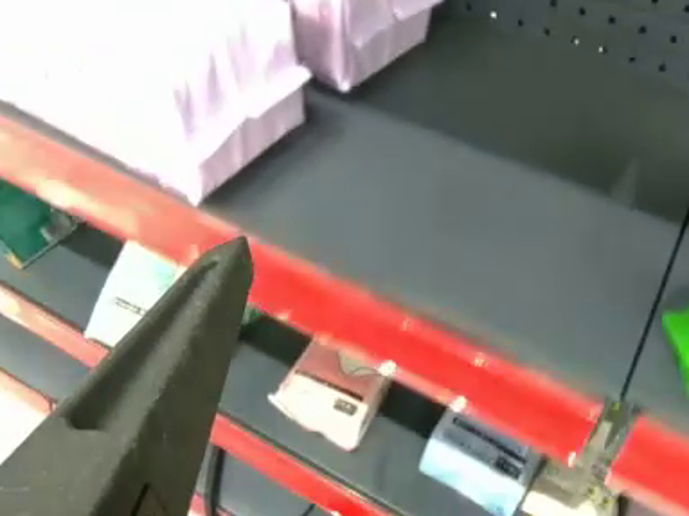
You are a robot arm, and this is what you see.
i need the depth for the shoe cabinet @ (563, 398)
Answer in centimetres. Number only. not in this picture
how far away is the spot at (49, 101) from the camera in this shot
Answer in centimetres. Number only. 40.8
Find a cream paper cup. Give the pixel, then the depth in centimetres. not in this picture
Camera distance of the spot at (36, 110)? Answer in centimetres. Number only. 42.7
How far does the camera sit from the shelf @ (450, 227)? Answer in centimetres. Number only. 36.0
